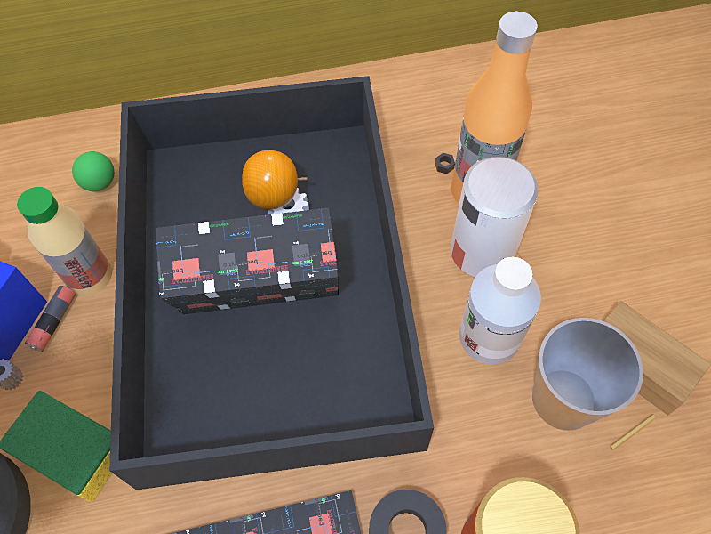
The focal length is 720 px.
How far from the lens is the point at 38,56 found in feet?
2.957

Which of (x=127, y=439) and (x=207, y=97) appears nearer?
(x=127, y=439)

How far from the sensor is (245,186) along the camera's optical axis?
0.712 m

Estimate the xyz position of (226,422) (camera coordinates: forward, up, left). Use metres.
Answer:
(0.659, -0.142, 0.118)

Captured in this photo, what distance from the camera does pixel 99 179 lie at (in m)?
0.758

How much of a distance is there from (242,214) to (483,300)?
11.43 inches

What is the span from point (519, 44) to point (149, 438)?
18.38 inches

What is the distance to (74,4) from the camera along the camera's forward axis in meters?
0.848

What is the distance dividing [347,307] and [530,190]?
0.686ft

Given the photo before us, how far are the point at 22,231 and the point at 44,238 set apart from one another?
5.97 inches

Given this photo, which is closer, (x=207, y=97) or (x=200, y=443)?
(x=200, y=443)

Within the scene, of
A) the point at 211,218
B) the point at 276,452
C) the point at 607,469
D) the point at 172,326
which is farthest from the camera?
the point at 211,218

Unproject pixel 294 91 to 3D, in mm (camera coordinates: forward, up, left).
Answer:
(756, 184, 64)

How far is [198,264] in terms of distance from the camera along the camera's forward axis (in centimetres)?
62.7

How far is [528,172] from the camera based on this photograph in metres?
0.642

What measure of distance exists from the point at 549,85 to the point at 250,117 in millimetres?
353

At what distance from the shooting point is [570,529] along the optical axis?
51.0 cm

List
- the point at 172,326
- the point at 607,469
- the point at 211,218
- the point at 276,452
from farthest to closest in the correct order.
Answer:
the point at 211,218 > the point at 172,326 > the point at 607,469 > the point at 276,452

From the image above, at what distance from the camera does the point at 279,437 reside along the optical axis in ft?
2.139

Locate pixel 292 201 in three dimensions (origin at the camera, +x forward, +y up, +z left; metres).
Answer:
(0.758, 0.069, 0.066)

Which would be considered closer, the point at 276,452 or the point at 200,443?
the point at 276,452

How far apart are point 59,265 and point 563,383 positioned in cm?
48.3

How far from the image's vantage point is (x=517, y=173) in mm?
641
